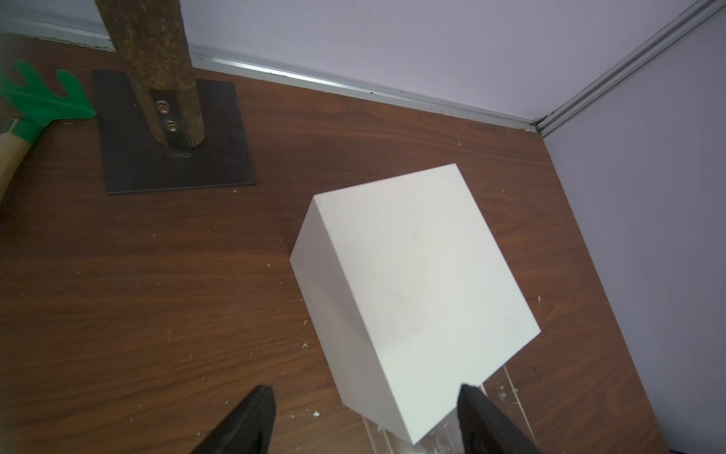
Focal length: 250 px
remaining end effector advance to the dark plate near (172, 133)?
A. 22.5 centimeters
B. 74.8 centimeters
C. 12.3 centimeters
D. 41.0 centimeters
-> A
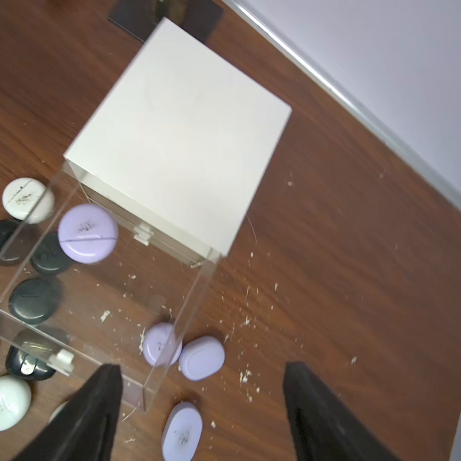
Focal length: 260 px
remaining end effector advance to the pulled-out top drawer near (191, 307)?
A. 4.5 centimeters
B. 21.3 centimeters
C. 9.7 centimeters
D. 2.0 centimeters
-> B
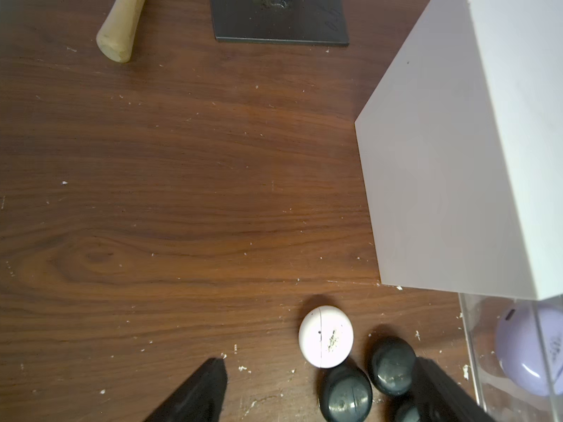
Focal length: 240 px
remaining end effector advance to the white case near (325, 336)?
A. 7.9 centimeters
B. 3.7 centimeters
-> A
